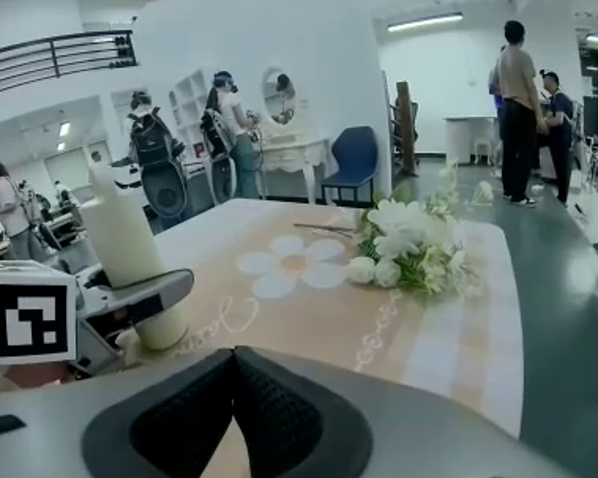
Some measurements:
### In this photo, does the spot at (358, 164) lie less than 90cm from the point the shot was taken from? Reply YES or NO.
NO.

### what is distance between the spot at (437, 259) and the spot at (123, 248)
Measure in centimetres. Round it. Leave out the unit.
33

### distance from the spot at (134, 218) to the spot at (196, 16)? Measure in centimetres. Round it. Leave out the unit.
363

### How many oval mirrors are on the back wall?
There is one oval mirror on the back wall.

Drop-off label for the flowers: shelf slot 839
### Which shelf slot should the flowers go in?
Slot 839

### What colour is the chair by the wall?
The chair is dark blue.

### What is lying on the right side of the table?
It is a bunch of white flowers with green leaves.

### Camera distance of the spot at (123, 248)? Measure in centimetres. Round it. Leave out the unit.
18

